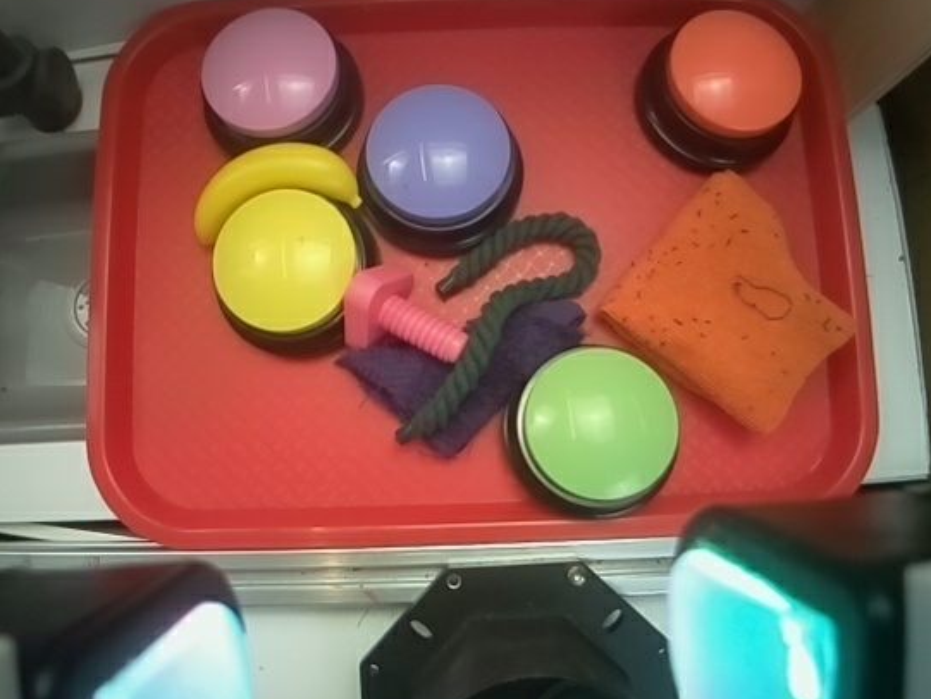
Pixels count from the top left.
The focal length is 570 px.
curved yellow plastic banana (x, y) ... x=271, y=179
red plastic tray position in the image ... x=148, y=441
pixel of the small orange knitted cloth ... x=728, y=302
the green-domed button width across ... 7.9 centimetres
